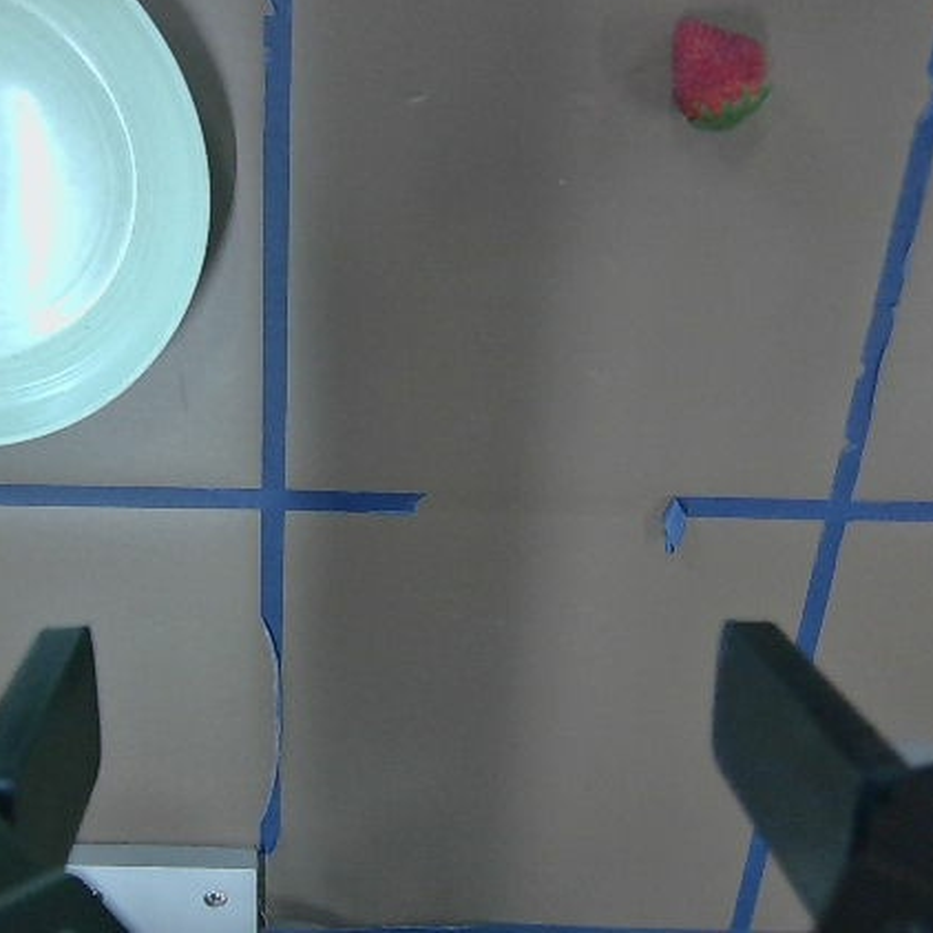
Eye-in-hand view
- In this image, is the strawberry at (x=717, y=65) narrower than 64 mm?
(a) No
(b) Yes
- b
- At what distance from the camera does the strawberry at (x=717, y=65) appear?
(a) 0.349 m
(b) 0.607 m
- a
